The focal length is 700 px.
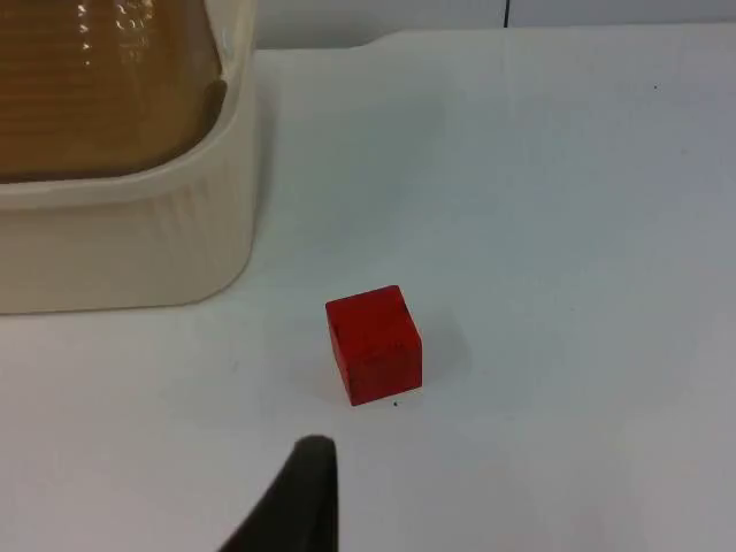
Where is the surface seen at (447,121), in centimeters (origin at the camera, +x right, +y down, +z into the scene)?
(7.3, -15.6, 62.8)

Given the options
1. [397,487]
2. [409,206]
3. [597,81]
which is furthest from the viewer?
[597,81]

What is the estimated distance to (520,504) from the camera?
0.399 metres

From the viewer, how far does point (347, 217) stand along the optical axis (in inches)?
21.89

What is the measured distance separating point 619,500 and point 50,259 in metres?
0.372

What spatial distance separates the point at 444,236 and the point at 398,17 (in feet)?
1.002

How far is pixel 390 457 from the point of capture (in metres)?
0.422

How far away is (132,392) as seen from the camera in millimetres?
462

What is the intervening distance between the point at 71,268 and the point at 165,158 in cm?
11.1

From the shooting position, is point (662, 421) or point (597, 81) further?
point (597, 81)

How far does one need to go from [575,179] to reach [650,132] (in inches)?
3.61

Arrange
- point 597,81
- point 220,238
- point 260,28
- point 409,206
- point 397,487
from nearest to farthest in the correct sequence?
point 397,487 → point 220,238 → point 409,206 → point 597,81 → point 260,28

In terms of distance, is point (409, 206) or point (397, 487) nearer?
point (397, 487)

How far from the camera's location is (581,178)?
569 mm

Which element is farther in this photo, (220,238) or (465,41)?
(465,41)

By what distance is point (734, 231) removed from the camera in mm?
522

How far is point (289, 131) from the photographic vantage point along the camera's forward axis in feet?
2.074

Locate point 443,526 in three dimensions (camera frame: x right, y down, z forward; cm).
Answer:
(4.3, 12.9, 39.4)

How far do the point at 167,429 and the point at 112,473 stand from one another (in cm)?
4.0

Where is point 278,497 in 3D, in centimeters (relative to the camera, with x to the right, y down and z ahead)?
(-1.2, 2.6, 9.2)

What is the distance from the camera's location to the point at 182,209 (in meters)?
0.426

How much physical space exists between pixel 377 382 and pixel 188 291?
6.18 inches

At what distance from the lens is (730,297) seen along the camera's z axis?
484mm
